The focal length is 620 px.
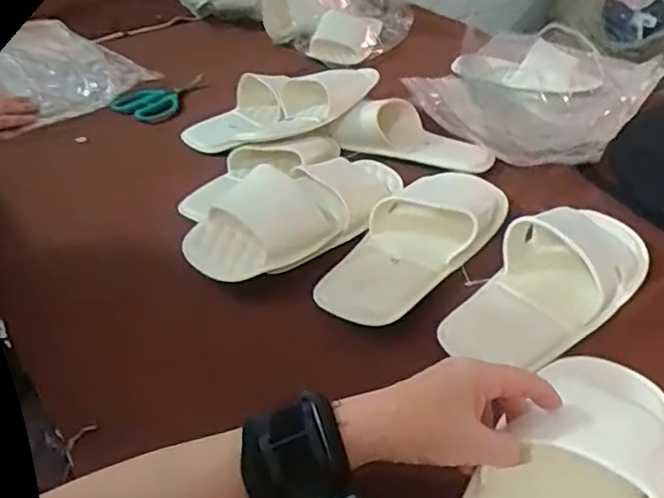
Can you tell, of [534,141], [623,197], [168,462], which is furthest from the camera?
[534,141]

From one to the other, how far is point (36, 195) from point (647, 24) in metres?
2.260

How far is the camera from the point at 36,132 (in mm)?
882

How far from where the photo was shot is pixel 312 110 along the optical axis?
2.748 feet

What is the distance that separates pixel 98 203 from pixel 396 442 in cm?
53.5

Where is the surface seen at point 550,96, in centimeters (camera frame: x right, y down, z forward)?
(33.1, -23.1, 94.3)

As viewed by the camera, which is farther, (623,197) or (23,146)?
(23,146)

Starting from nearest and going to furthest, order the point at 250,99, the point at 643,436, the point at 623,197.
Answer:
the point at 643,436 < the point at 623,197 < the point at 250,99

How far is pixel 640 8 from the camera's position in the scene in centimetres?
225.7

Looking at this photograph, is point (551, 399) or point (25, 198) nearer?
point (551, 399)

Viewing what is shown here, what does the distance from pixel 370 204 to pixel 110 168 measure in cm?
35.9

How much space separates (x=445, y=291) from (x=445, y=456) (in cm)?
23.6

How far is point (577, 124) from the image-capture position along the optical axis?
0.854 meters

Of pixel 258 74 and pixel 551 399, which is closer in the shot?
pixel 551 399

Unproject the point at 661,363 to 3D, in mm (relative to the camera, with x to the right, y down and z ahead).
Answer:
(285, 99, 538)

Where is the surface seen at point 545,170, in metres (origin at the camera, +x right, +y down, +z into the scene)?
(0.264, -0.097, 0.767)

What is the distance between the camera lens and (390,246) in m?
0.655

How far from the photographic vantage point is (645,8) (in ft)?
7.397

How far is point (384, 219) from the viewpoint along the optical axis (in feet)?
2.225

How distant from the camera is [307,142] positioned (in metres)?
0.765

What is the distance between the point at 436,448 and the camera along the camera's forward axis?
37.6 centimetres

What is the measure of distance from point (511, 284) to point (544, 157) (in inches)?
9.58

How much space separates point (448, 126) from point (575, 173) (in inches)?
7.43
